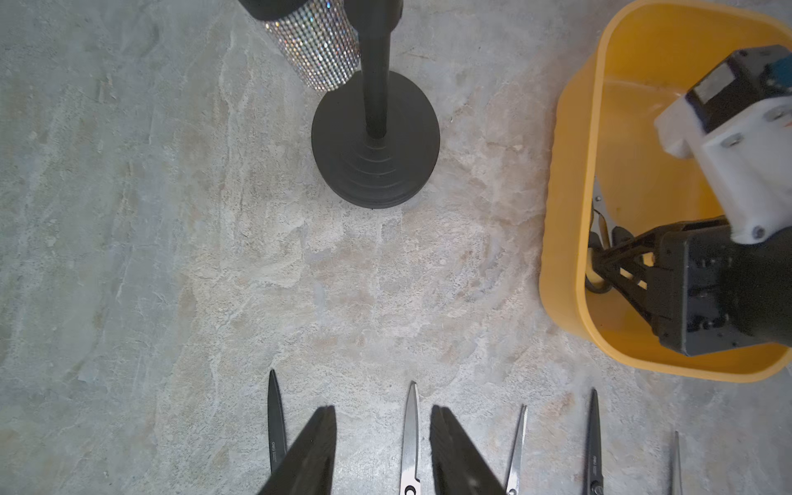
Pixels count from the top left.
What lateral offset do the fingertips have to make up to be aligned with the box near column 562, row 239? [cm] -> 12.9 to the right
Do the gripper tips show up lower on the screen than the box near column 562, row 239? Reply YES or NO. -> YES
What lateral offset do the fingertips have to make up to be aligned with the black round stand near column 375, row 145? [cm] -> 1.1 to the left
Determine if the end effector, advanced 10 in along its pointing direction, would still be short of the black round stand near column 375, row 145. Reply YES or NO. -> NO
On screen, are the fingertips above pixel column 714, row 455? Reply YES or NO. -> YES
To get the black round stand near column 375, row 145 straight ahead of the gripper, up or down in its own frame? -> up
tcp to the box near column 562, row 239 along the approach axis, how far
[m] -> 0.125
